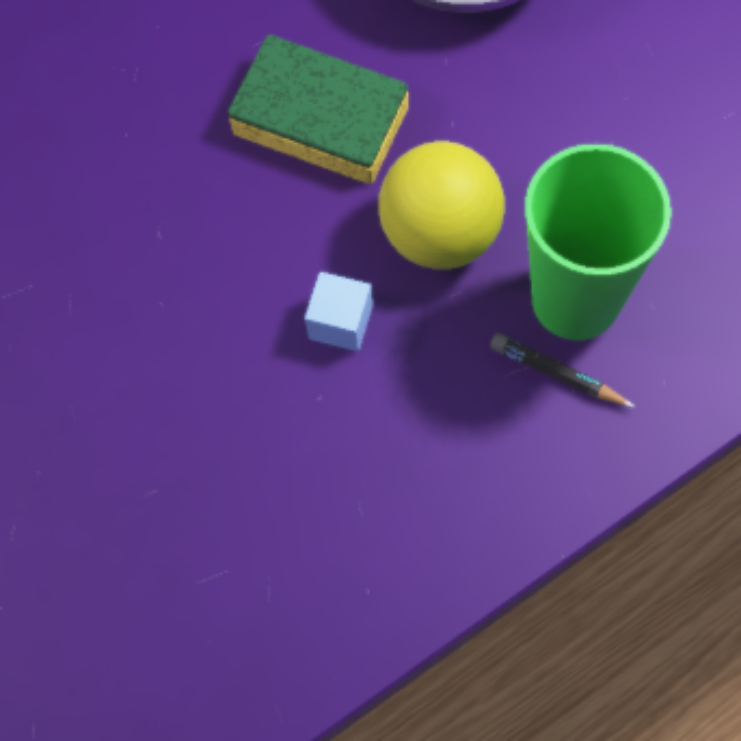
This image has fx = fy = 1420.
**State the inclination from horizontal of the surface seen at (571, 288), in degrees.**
84

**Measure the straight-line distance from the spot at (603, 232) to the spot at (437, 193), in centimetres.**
9.7

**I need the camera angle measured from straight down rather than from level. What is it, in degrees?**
22

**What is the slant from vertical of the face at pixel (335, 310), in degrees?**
90

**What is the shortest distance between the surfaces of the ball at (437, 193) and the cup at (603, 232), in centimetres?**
2.3

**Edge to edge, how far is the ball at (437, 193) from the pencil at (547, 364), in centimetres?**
4.2

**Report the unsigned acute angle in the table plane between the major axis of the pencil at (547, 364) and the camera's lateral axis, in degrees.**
28

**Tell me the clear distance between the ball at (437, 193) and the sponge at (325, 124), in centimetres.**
1.8

